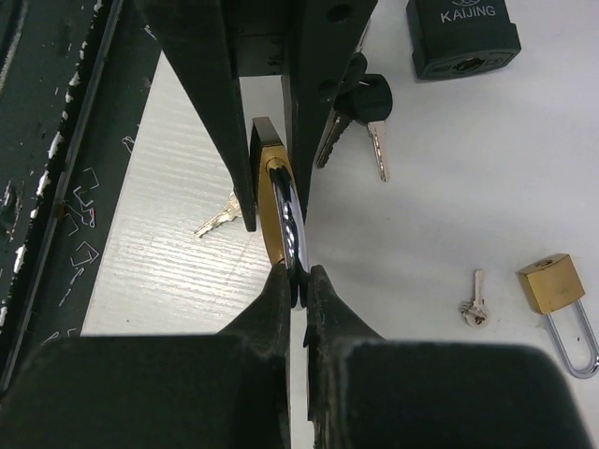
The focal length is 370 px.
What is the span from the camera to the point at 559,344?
210mm

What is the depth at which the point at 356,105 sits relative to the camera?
20.5 centimetres

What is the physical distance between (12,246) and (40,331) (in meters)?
0.056

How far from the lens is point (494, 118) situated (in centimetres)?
22.0

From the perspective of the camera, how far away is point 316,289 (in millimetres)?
114

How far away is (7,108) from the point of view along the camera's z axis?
21.7 cm

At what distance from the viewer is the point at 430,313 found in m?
0.212

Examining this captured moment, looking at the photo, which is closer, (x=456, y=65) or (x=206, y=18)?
(x=206, y=18)

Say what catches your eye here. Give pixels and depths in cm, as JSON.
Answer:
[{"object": "black padlock", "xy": [463, 37], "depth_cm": 19.2}]

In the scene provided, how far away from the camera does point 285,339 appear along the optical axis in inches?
3.03

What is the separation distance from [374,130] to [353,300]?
10.0 centimetres

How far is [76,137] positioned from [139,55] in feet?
0.217

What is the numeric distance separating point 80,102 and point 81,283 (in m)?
0.113

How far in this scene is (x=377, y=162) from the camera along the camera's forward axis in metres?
0.217

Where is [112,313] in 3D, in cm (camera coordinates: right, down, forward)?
(-11.0, 4.9, 21.1)

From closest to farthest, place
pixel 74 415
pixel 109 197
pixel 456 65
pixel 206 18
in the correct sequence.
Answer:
pixel 74 415 → pixel 206 18 → pixel 456 65 → pixel 109 197

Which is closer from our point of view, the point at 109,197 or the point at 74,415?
the point at 74,415

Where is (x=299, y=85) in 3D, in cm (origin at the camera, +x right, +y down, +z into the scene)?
(-0.1, -5.0, 12.7)
